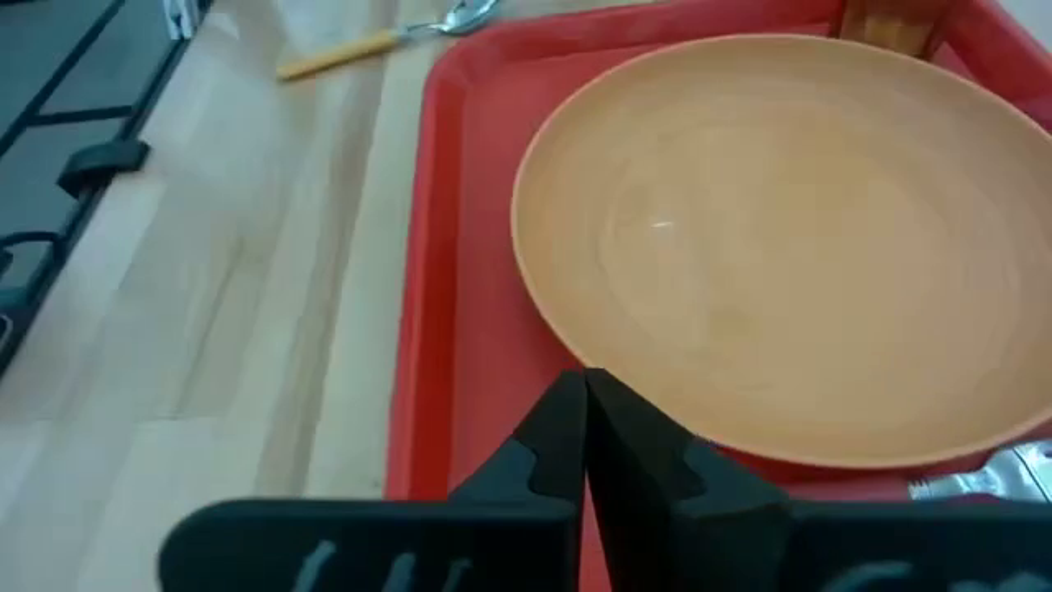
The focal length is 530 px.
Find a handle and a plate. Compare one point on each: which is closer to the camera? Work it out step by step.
Handle: pixel (382, 41), depth ≈ 39.9 cm
Plate: pixel (783, 204), depth ≈ 26.8 cm
Comparison: 26.8 < 39.9
Answer: plate
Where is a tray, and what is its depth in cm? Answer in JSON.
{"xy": [484, 356], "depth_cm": 24.5}
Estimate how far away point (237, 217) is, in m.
0.317
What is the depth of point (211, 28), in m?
0.447
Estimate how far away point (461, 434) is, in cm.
22.5
